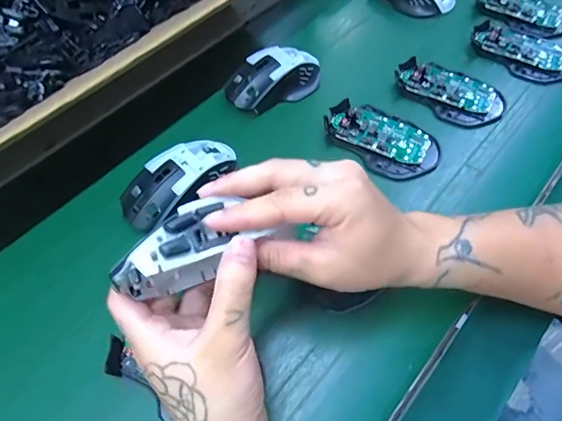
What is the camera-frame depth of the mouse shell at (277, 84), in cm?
45.7
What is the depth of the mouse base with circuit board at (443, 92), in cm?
44.9
